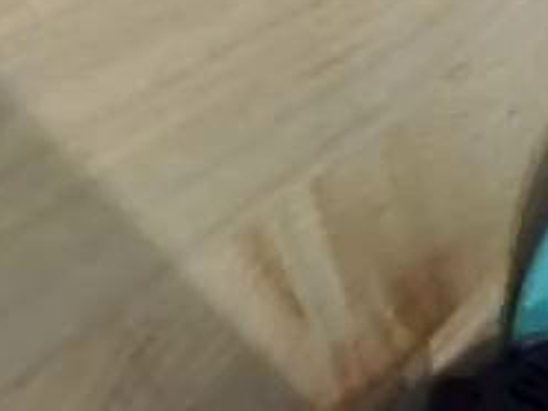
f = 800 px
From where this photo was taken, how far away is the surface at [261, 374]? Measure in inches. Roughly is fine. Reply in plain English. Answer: The surface at [261, 374] is at a depth of 5 inches.
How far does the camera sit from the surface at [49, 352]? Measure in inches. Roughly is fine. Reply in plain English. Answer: The surface at [49, 352] has a depth from the camera of 4 inches.
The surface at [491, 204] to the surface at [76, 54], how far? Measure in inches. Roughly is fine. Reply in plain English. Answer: The surface at [76, 54] lies at a distance from the surface at [491, 204] of about 4 inches.
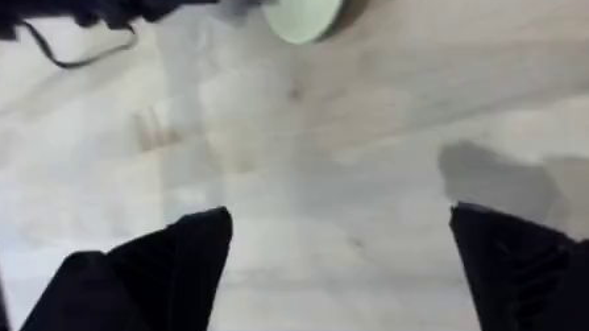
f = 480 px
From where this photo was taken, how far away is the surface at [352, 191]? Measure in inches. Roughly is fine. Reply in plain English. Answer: The surface at [352, 191] is at a depth of 15 inches.
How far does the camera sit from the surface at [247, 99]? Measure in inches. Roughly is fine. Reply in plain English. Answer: The surface at [247, 99] has a depth from the camera of 17 inches.
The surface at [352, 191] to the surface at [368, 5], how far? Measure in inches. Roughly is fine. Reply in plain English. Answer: The surface at [368, 5] lies at a distance from the surface at [352, 191] of about 5 inches.
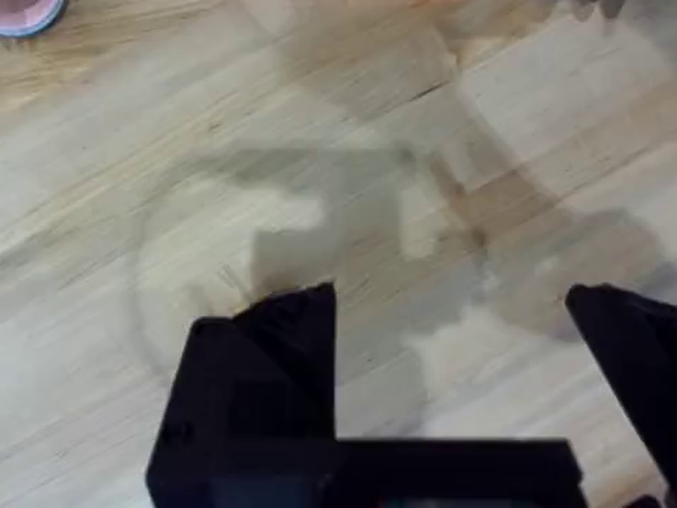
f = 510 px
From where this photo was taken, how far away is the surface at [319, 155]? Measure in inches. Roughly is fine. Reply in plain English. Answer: The surface at [319, 155] is at a depth of 17 inches.
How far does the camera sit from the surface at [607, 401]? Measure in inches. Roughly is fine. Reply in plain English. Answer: The surface at [607, 401] has a depth from the camera of 18 inches.
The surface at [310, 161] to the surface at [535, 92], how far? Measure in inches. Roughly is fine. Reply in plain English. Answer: The surface at [535, 92] lies at a distance from the surface at [310, 161] of about 8 inches.
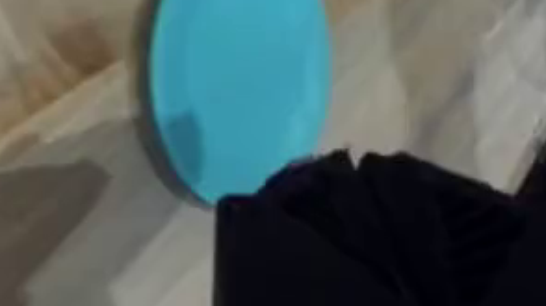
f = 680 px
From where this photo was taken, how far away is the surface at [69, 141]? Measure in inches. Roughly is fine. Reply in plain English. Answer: The surface at [69, 141] is at a depth of 8 inches.
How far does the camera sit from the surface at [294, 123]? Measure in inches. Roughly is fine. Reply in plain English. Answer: The surface at [294, 123] has a depth from the camera of 12 inches.
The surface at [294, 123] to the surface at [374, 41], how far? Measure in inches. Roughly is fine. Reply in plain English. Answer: The surface at [374, 41] lies at a distance from the surface at [294, 123] of about 4 inches.
